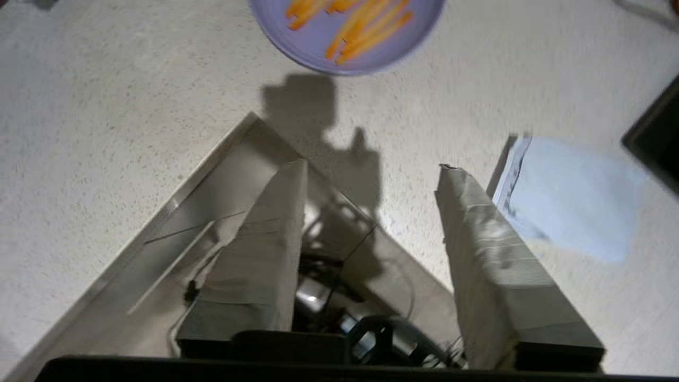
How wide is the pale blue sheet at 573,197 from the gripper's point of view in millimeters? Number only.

111

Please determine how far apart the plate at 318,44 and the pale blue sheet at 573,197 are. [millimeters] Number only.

317

